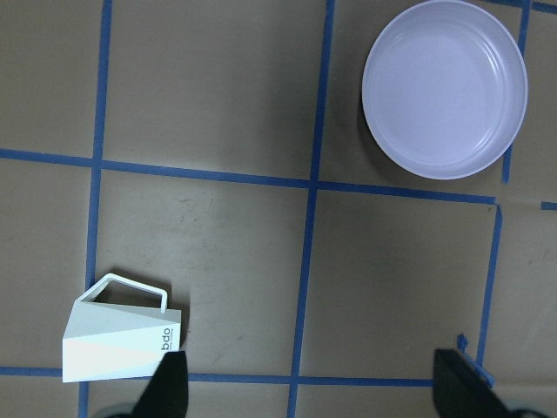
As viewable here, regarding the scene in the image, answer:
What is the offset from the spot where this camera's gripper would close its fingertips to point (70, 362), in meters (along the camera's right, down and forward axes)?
(-0.207, 0.084, 0.210)

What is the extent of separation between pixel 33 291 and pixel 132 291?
103 millimetres

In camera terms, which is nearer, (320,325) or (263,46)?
(263,46)

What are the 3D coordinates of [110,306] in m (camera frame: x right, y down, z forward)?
(-0.173, 0.099, 0.405)

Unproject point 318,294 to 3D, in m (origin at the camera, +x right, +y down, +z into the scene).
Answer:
(0.044, 0.103, 0.482)

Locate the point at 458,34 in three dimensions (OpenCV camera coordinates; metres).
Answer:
(0.208, -0.206, 0.475)

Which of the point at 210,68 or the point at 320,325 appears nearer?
the point at 210,68

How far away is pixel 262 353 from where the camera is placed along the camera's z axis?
0.478 meters

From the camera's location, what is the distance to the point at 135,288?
0.448 m

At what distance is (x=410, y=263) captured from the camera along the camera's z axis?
0.496 m

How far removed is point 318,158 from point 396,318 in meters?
0.220

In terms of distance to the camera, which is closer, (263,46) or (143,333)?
(143,333)

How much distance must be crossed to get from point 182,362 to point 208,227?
323mm

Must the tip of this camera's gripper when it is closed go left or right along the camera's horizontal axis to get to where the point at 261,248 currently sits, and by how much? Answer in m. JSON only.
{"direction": "left", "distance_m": 0.036}

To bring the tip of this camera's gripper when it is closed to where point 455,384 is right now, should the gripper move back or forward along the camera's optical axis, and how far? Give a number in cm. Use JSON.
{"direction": "back", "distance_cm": 3.2}

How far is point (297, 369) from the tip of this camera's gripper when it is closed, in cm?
35.3

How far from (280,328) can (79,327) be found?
0.216 meters

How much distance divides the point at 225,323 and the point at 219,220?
0.396 ft

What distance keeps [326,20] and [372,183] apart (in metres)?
0.193

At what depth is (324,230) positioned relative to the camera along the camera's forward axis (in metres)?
0.476

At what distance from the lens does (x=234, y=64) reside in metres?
0.445

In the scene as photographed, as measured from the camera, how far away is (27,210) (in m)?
0.426

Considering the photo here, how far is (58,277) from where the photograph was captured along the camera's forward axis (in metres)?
0.436

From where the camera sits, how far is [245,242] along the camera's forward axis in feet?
1.521

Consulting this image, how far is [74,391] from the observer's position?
45.0 centimetres
